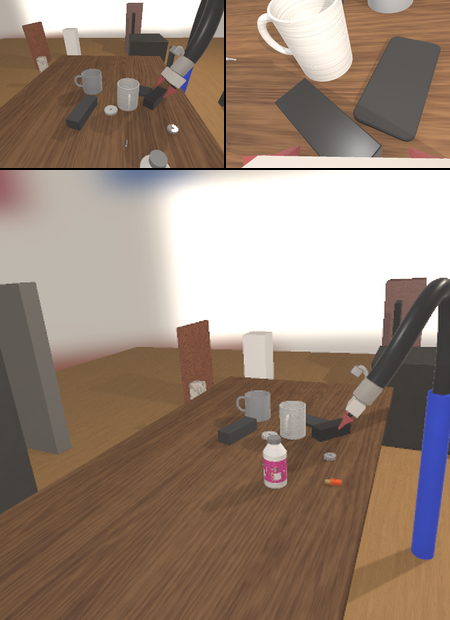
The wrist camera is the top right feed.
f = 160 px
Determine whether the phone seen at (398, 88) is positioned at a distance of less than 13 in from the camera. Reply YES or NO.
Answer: YES.
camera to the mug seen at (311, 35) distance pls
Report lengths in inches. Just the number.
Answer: 6.6
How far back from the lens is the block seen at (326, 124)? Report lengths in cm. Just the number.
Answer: 15.4
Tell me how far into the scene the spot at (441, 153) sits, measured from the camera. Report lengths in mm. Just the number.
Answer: 152
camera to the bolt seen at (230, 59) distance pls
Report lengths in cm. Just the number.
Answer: 30.2
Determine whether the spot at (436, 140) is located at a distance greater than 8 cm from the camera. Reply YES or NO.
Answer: YES.
